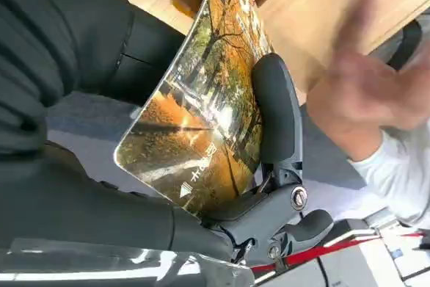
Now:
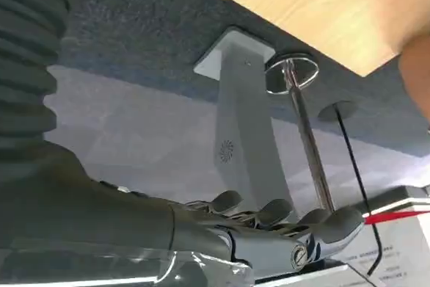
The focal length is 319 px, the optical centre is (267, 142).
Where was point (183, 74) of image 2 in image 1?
[118, 120]
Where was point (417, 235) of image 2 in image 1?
[362, 267]
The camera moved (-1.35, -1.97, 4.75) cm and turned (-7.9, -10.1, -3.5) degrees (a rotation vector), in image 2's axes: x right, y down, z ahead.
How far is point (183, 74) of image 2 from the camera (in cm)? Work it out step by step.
Match in image 1: (118, 120)
Lens distortion: small
With the camera's turn undone = (118, 120) rotated by (7.9, 10.1, 3.5) degrees = (183, 71)
Disparity in y = 71 - 74 = -3 px, too small to triangulate
Estimated depth ≈ 158.4 cm
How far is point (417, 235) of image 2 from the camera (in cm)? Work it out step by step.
Match in image 1: (362, 267)
Lens distortion: small
With the camera's turn undone = (362, 267) rotated by (7.9, 10.1, 3.5) degrees = (414, 232)
Disparity in x = 414 - 417 = -3 px, too small to triangulate
Estimated depth ≈ 390.0 cm
